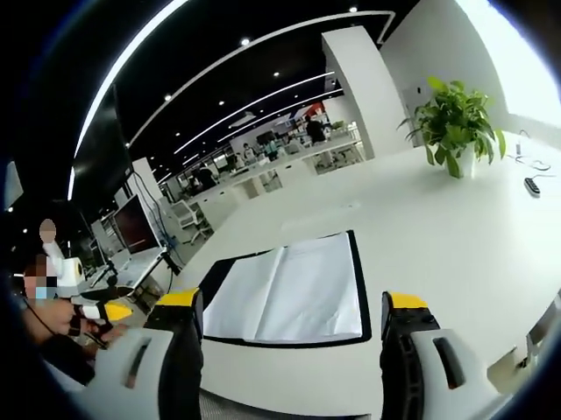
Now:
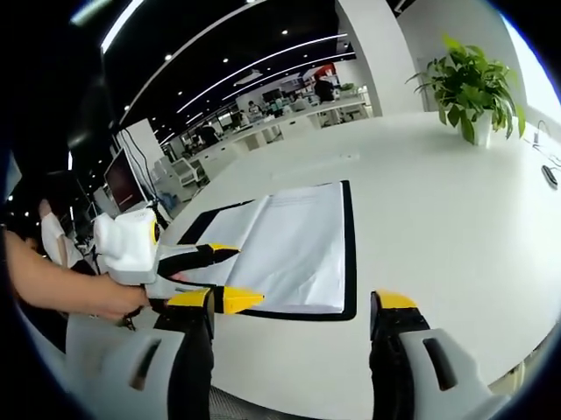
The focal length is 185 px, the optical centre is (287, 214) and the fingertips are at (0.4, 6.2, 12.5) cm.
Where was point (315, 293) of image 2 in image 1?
[340, 325]
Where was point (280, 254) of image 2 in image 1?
[304, 298]
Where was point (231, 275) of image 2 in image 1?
[263, 319]
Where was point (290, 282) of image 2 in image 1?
[318, 319]
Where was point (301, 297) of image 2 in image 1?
[330, 329]
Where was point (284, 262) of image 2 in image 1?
[309, 304]
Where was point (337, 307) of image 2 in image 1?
[357, 333]
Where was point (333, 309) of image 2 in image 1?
[355, 334]
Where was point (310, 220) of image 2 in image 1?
[325, 268]
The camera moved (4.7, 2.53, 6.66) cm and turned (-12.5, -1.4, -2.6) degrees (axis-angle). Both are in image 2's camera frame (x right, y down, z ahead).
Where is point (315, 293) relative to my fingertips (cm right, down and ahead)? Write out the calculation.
Match in image 1: (340, 325)
Lens distortion: too large to triangulate
Depth by eye ≈ 20.3 cm
Right of the camera ≈ 3.3 cm
Down from the camera ≈ 9.4 cm
From the fingertips = (right, down, depth) − fingertips = (3.3, 9.4, 20.3) − (0.4, 6.2, 12.5) = (2.9, 3.2, 7.8) cm
Between the fingers? no
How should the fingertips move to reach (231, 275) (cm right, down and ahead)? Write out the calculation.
Match in image 1: (263, 319)
Lens distortion: large, but it has little effect on this depth
Corrected for the turn = (263, 319) rotated by (12.5, 1.4, 2.6) degrees = (266, 270)
Disparity in x = 266 − 231 = 35 px
Pixels from centre = 266 − 287 = -21 px
Depth = (focal length × move right − pixels from centre × move ahead) ÷ disparity = (185 × 4.7 − (-21) × 6.66) ÷ 35 = (869.5 − (-139.86)) ÷ 35 = 1009.36 ÷ 35 = 28.8 cm
Right of the camera ≈ -9.4 cm
Down from the camera ≈ 10.3 cm
From the fingertips = (right, down, depth) − fingertips = (-9.4, 10.3, 28.8) − (0.4, 6.2, 12.5) = (-9.8, 4.1, 16.3) cm
Between the fingers? no
